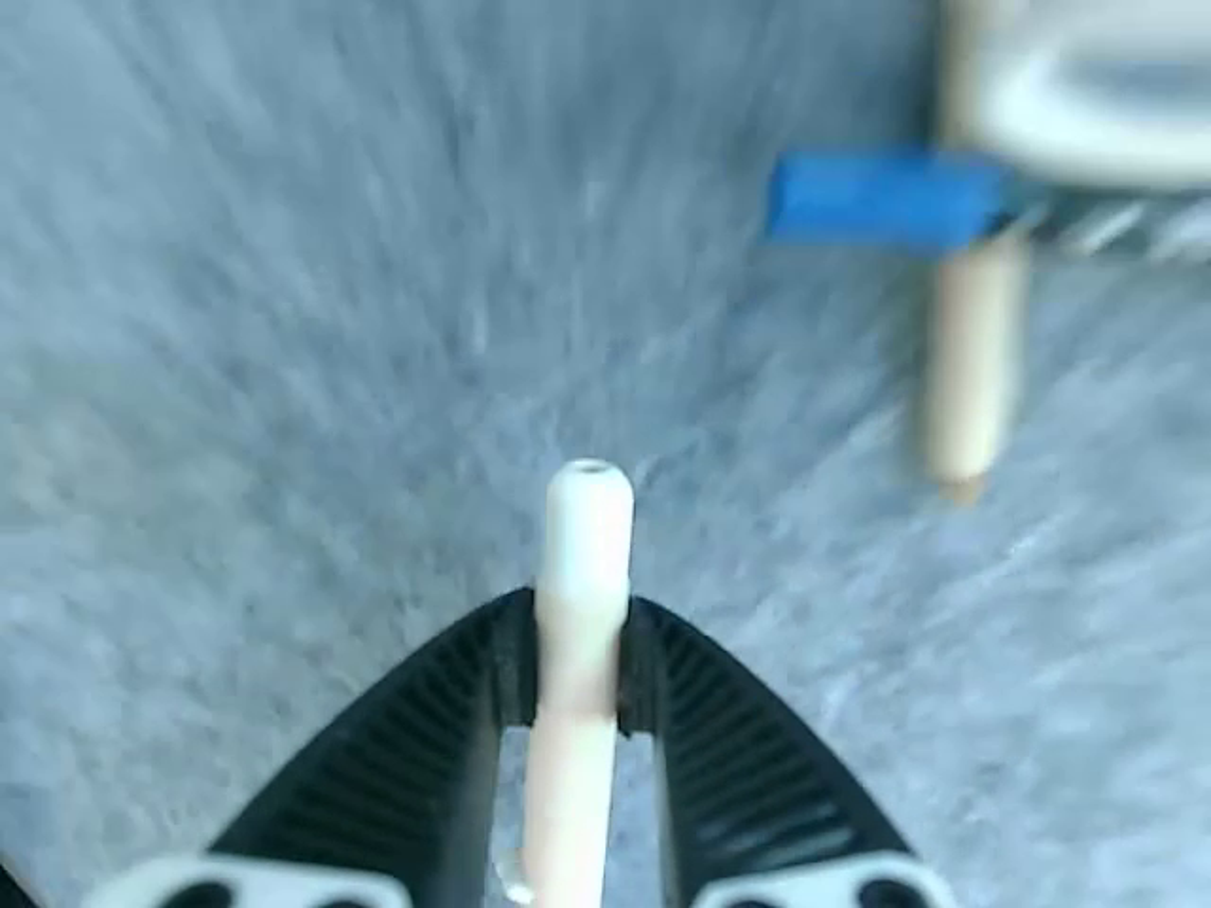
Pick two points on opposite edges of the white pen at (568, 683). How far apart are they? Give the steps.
Actual size ≈ 1.1 cm
Edge pixels: (540, 682), (616, 686)
Apparent size = √((616 − 540)² + (686 − 682)²) = 76 px
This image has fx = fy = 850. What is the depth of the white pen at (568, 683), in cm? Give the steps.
Depth = focal length × actual size / apparent size = 850 × 1.1 / 76 = 12.3 cm
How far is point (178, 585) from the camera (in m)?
0.141
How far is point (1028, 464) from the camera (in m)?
0.138
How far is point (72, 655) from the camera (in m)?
0.144
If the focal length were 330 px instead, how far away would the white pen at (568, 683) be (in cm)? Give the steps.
Depth = focal length × actual size / apparent size = 330 × 1.1 / 76 = 4.8 cm
